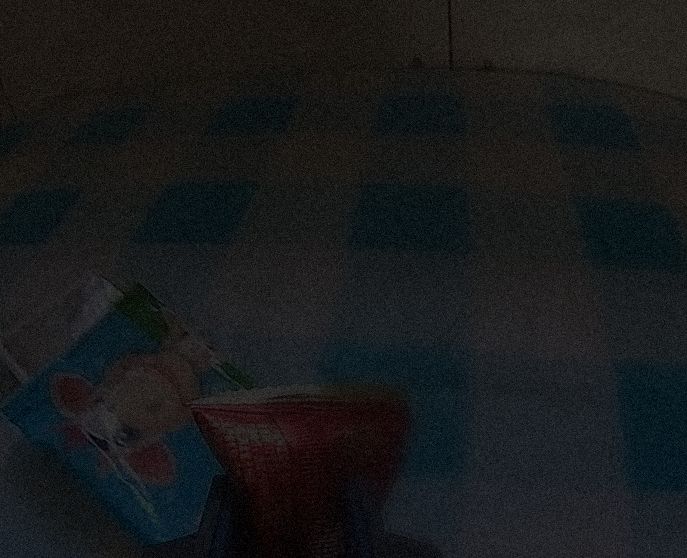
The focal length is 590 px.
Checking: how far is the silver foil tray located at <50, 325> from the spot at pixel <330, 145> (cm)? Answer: Approximately 19.0 cm
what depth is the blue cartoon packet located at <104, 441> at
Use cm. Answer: Approximately 17.9 cm
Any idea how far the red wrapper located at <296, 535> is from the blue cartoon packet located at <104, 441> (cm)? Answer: Approximately 10.4 cm
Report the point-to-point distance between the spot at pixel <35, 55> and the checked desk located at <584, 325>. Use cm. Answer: Approximately 48.3 cm
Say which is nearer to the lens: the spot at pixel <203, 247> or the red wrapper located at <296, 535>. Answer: The red wrapper located at <296, 535>
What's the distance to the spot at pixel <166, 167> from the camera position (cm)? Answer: Approximately 34.3 cm
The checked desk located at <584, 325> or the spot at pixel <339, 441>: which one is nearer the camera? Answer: The spot at pixel <339, 441>
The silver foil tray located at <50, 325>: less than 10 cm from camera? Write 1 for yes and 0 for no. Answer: 0
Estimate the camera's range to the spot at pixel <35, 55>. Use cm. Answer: Approximately 45.0 cm
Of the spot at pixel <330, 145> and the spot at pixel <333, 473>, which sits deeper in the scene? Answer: The spot at pixel <330, 145>
